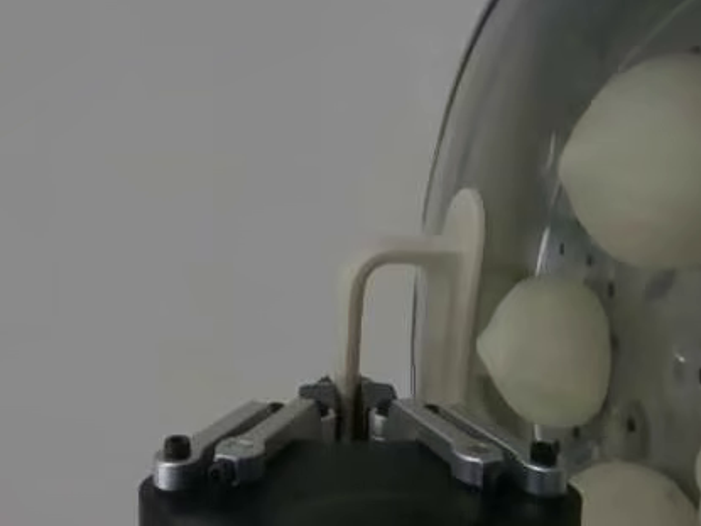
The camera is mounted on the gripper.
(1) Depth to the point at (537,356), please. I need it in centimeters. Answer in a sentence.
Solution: Relative to the camera, the point at (537,356) sits at a depth of 26 centimeters.
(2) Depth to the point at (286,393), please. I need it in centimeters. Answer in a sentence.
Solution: Relative to the camera, the point at (286,393) sits at a depth of 52 centimeters.
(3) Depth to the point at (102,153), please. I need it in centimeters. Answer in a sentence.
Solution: Relative to the camera, the point at (102,153) sits at a depth of 46 centimeters.
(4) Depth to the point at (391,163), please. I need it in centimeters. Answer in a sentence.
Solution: Relative to the camera, the point at (391,163) sits at a depth of 49 centimeters.
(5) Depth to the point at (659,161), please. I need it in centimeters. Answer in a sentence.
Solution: Relative to the camera, the point at (659,161) sits at a depth of 19 centimeters.
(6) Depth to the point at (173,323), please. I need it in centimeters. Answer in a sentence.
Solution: Relative to the camera, the point at (173,323) sits at a depth of 49 centimeters.
